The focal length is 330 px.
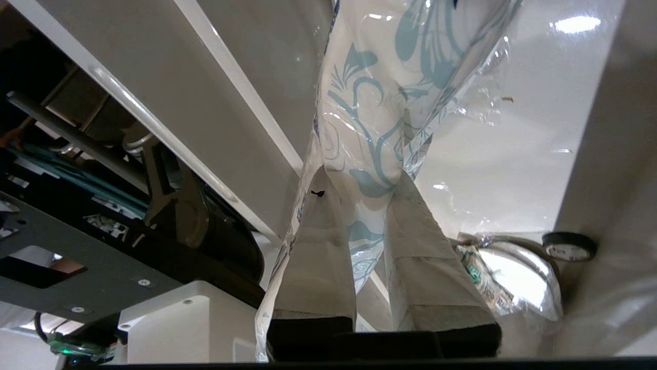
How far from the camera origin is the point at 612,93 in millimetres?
297

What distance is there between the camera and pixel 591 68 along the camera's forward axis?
0.29 m

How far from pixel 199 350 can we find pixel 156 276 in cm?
10.2

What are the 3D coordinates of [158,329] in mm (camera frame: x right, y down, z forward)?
(-212, 176, 417)

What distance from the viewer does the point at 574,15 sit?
25.8 centimetres

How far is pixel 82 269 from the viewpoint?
34.2 centimetres

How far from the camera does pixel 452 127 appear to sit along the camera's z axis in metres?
0.40

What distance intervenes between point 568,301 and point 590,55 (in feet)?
1.61

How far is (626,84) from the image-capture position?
0.941 feet

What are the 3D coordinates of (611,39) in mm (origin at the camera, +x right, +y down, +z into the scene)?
(227, -120, 263)

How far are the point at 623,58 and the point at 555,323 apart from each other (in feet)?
1.85

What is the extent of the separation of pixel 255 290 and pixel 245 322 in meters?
0.06

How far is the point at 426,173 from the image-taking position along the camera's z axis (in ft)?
1.65

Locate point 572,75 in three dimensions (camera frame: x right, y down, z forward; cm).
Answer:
(22.2, -10.3, 29.8)

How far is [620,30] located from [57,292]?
0.57 metres

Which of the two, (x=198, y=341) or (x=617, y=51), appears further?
(x=198, y=341)

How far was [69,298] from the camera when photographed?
36.5 cm

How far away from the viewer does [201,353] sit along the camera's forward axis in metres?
0.39

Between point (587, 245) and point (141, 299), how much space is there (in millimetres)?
615
